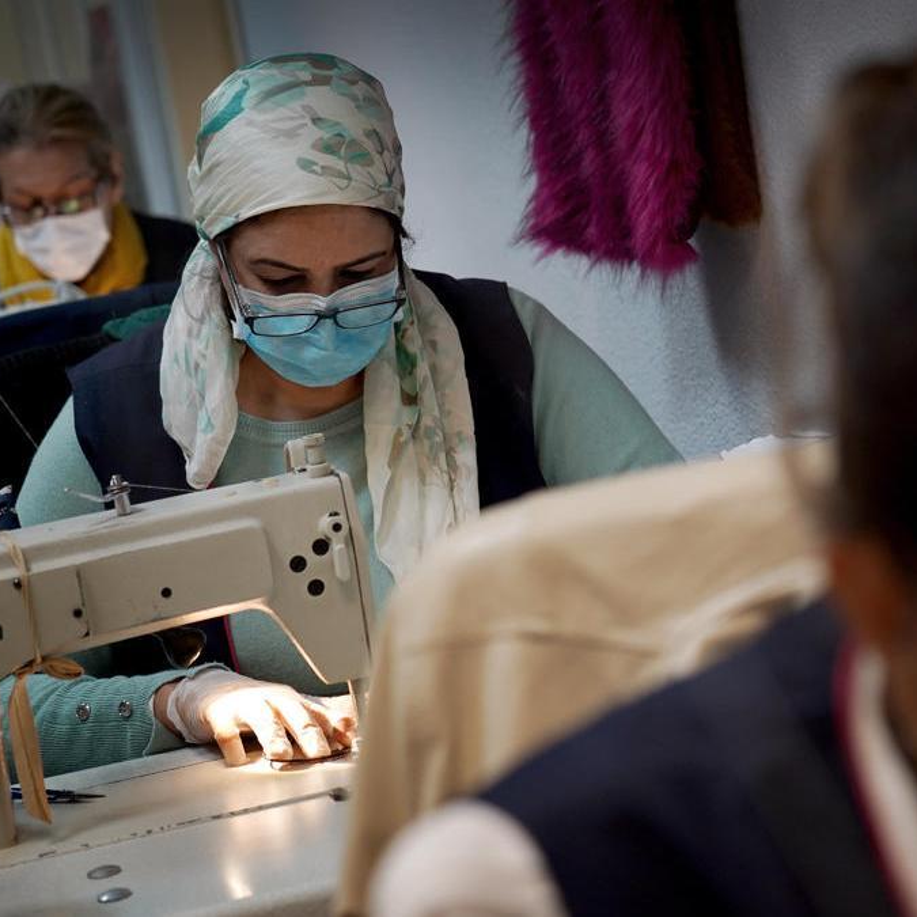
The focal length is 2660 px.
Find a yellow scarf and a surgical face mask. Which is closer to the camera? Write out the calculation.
Yellow scarf: at (99, 277), depth ≈ 348.5 cm
Surgical face mask: at (325, 338), depth ≈ 207.2 cm
Compare the depths: 207.2 < 348.5
Closer to the camera: surgical face mask
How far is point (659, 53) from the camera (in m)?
2.144
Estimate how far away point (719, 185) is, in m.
2.234
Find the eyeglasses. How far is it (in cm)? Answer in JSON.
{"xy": [313, 315], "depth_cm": 205.7}
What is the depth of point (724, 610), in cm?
129.5
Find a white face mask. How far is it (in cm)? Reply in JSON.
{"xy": [65, 243], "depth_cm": 346.4}
